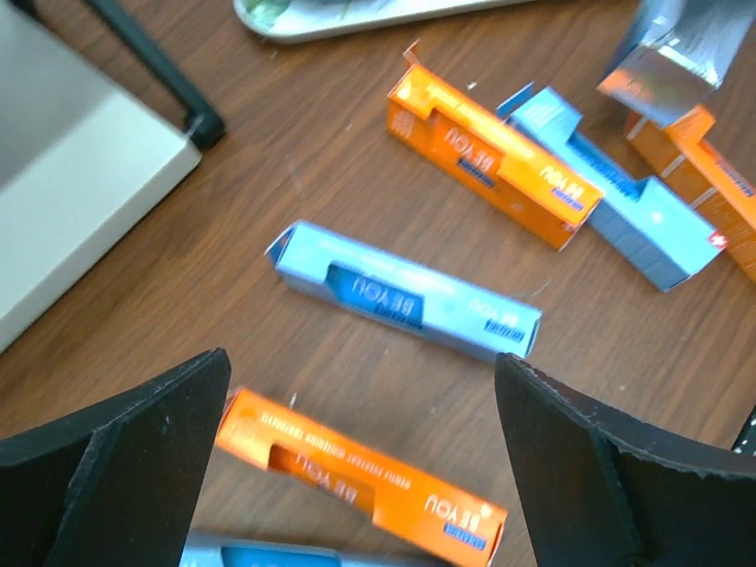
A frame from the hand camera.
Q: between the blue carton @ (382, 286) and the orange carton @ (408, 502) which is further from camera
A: The blue carton is more distant.
